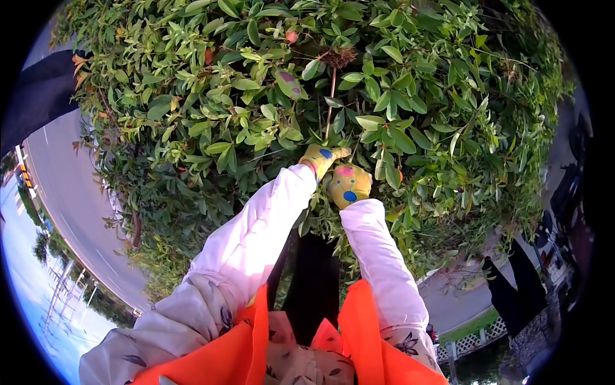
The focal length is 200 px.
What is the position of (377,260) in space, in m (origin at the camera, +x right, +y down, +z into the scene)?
(0.134, 0.123, 0.299)

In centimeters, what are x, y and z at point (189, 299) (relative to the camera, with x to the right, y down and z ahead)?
(-11.4, 11.7, 15.9)

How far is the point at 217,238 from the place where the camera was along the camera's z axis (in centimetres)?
23.8

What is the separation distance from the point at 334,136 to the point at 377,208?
190mm

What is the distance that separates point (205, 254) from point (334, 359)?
0.760 feet

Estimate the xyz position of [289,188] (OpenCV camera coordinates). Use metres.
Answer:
(-0.014, 0.000, 0.326)

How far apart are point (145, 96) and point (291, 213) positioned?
40.8 centimetres

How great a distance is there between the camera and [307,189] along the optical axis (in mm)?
350

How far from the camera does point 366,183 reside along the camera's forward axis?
1.242 feet

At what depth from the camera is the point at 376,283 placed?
0.284 m

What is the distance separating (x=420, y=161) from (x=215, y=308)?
0.461 m

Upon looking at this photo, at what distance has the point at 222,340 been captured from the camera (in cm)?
13.7

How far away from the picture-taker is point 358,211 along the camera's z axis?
1.112 feet

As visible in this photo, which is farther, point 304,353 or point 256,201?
point 256,201

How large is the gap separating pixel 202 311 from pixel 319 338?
30.6 cm

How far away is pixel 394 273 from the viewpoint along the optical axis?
27.5cm

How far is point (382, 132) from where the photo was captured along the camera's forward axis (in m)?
0.282

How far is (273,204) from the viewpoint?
0.291 meters

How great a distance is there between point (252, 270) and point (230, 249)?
41 millimetres
